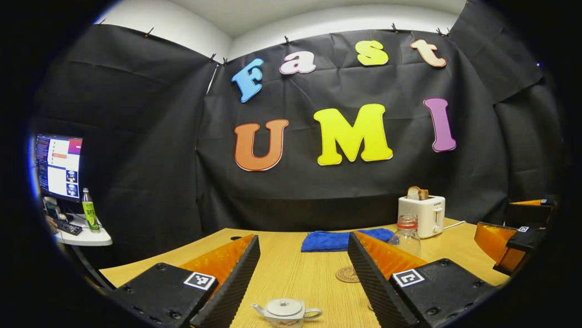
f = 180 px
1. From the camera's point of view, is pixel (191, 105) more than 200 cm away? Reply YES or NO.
NO
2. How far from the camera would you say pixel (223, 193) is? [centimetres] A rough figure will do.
about 81 cm
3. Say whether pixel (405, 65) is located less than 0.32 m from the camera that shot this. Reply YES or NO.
NO
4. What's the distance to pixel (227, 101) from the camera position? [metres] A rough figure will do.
about 0.95 m
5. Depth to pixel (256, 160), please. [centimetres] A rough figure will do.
about 79 cm
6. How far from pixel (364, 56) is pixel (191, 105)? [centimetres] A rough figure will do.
about 102 cm
